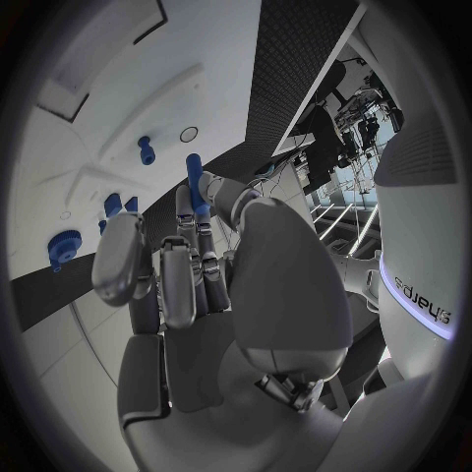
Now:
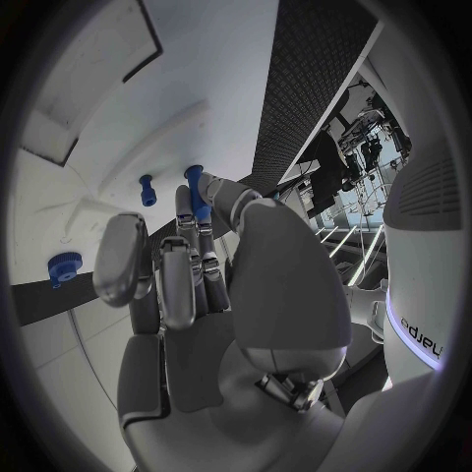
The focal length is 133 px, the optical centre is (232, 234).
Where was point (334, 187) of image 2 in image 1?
[330, 163]
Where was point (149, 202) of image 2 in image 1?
[148, 159]
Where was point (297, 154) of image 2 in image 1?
[290, 123]
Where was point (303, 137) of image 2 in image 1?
[295, 104]
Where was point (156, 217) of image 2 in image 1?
[155, 185]
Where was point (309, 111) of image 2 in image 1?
[299, 78]
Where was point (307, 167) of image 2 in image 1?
[301, 140]
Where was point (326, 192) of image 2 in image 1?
[322, 167]
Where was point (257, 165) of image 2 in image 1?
[250, 133]
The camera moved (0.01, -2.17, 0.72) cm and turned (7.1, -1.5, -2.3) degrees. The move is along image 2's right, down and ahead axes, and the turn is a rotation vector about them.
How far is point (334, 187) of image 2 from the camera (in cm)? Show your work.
Same point in image 1: (330, 163)
Lens distortion: too large to triangulate
Depth by eye ≈ 99.5 cm
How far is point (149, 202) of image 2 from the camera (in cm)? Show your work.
Same point in image 1: (148, 159)
Lens distortion: too large to triangulate
Depth by eye ≈ 9.9 cm
